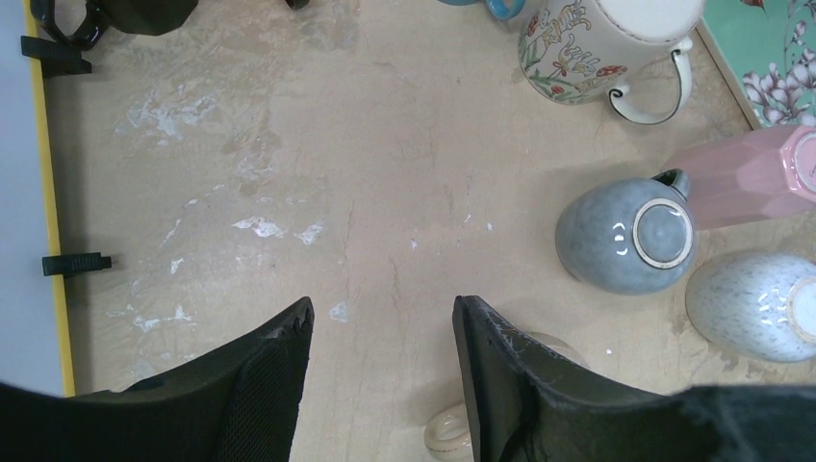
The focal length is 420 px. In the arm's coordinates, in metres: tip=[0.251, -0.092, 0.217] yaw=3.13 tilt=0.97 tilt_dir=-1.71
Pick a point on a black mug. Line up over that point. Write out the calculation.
Black mug: at (157, 21)
Spot straight below the gripper: (360, 294)
Offset right in the picture ≈ -0.164 m
Offset up in the picture ≈ 0.212 m
Picture right, in the arm's axes = (cos(yaw), sin(yaw)) = (cos(3.13), sin(3.13)) = (-1.000, 0.012)
Picture up, in the arm's axes = (-sin(yaw), cos(yaw)) = (-0.012, -1.000)
Move = offset right × picture right + offset up × picture up = -0.164 × (-1.000, 0.012) + 0.212 × (-0.012, -1.000) = (0.161, -0.214) m
New position = tip + move = (0.251, -0.092) + (0.161, -0.214) = (0.412, -0.306) m
Distance to move = √(0.161² + (-0.214)²) = 0.268 m
Lined up before moving (within 0.02 m)? 0.268 ≥ 0.02, so no
